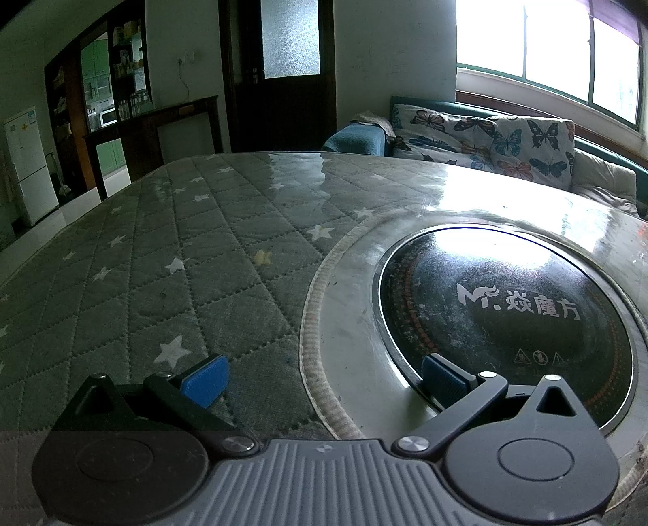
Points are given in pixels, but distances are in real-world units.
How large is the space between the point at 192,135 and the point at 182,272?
237.5 cm

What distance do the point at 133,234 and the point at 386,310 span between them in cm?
27.5

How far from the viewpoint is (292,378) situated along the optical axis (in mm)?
148

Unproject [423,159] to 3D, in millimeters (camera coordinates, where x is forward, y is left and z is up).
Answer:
(1369, -488, 646)

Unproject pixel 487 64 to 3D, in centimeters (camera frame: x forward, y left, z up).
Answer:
(168.2, -130.7, 180.7)

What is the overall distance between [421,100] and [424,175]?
1.540 meters

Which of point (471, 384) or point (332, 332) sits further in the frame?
point (332, 332)

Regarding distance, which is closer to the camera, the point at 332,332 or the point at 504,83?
the point at 332,332

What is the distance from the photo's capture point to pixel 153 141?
2110 millimetres

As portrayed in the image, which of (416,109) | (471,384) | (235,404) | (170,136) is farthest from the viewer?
(170,136)

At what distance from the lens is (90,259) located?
24.7 centimetres

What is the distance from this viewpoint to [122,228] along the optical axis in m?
0.297

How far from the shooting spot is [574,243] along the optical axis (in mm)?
256

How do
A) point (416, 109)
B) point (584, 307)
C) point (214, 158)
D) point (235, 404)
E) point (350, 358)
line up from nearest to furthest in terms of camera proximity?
point (235, 404) → point (350, 358) → point (584, 307) → point (214, 158) → point (416, 109)

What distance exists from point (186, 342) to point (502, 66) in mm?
2802

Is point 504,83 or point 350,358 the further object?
point 504,83

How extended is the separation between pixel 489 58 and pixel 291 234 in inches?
104.31

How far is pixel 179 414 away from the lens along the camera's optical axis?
7.2 centimetres

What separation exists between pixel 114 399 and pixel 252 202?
0.286 m

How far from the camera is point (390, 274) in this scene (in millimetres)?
221

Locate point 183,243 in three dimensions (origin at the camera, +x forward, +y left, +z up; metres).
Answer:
(0.257, 0.133, 0.041)

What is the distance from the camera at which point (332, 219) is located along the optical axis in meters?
0.282

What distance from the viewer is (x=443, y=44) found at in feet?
4.200
